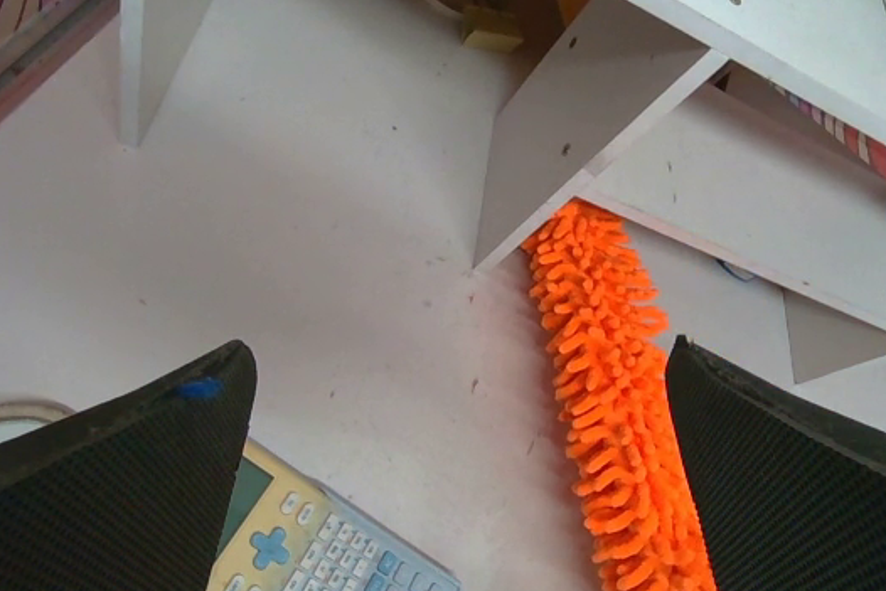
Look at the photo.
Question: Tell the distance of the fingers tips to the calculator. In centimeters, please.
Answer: around 24.5cm

